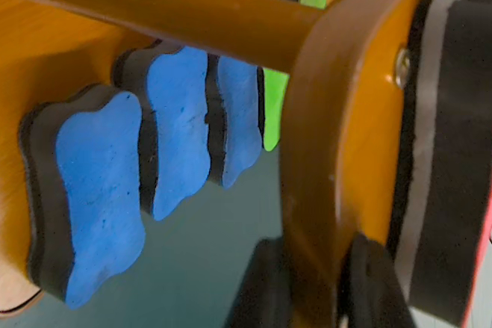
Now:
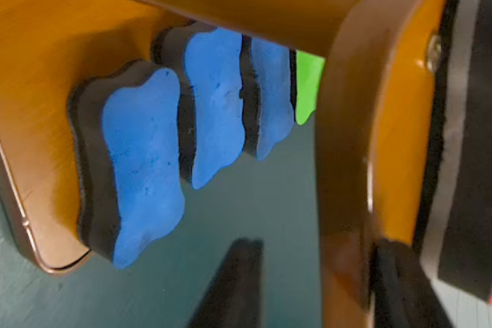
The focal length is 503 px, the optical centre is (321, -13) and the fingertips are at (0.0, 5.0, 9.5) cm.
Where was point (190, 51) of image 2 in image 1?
[153, 75]
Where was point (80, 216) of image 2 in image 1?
[30, 253]
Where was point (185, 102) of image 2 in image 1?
[147, 128]
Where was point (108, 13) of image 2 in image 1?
[65, 35]
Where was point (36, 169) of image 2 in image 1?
out of view
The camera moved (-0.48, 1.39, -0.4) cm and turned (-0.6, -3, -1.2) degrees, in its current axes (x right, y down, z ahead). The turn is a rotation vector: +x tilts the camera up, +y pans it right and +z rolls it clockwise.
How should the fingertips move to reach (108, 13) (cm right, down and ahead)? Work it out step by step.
Match in image 1: (65, 35)
Lens distortion: small, but non-square pixels can throw off triangulation
Depth ≈ 19.5 cm
Right of the camera = (x − centre x) × depth / focal length = (108 − 321) × 19.5 / 503 = -8.3 cm
Down from the camera = (y − centre y) × depth / focal length = (13 − (-13)) × 19.5 / 503 = 1.0 cm
From the fingertips = (right, down, depth) − fingertips = (-8.3, 1.0, 19.5) − (0.0, 5.0, 9.5) = (-8.3, -4.0, 10.0) cm
If I closed now, would that point be between the fingertips? no
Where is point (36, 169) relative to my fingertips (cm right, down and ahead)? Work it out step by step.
Match in image 1: out of view, so can't triangulate
Depth ≈ 17.9 cm
Right of the camera ≈ -10.1 cm
Down from the camera ≈ 6.1 cm
From the fingertips = (right, down, depth) − fingertips = (-10.1, 6.1, 17.9) − (0.0, 5.0, 9.5) = (-10.1, 1.1, 8.4) cm
If I closed now, would that point be between the fingertips? no
